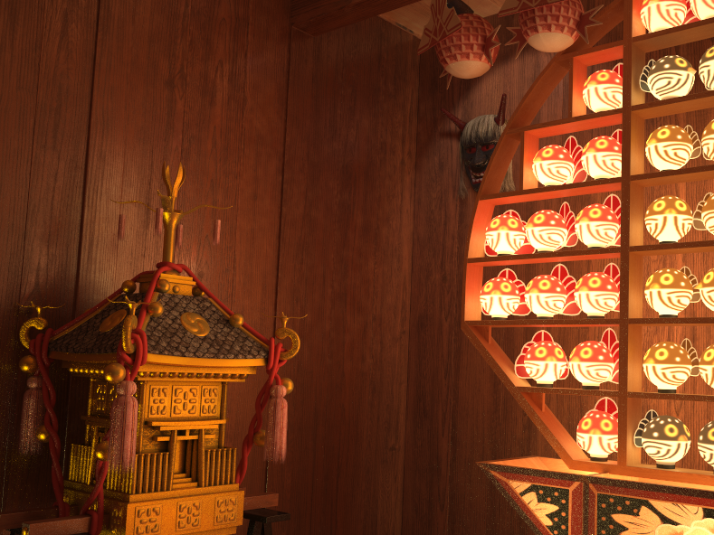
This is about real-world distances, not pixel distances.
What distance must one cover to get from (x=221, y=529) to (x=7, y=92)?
4.74 feet

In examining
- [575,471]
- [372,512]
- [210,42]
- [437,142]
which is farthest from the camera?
[437,142]

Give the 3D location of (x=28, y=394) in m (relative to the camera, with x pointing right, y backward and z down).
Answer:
(-0.95, -2.42, 0.37)

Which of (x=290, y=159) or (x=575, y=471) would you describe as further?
(x=290, y=159)

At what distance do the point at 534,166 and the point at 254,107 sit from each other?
3.78ft

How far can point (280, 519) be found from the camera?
8.07 ft

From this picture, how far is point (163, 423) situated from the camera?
7.42 ft

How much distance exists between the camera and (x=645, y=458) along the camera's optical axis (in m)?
2.88

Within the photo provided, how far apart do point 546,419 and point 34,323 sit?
159 centimetres

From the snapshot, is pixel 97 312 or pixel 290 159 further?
pixel 290 159

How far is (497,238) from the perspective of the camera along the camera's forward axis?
2.71 meters

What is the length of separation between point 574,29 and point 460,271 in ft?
4.71

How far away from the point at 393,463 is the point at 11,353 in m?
1.78

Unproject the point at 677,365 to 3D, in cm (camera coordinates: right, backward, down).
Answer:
(92, -223, 28)

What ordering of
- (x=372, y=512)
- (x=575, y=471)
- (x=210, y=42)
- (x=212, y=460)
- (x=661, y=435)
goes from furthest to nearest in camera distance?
1. (x=372, y=512)
2. (x=210, y=42)
3. (x=575, y=471)
4. (x=212, y=460)
5. (x=661, y=435)

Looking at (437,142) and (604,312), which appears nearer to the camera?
(604,312)

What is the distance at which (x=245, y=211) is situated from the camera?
3115mm

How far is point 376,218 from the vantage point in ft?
12.0

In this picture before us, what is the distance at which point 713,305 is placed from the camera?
2.18 meters

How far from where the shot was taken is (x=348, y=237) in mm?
3509

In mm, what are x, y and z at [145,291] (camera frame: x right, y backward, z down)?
(-630, -2465, 73)

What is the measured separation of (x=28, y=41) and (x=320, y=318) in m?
1.47

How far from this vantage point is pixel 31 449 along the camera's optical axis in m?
2.40
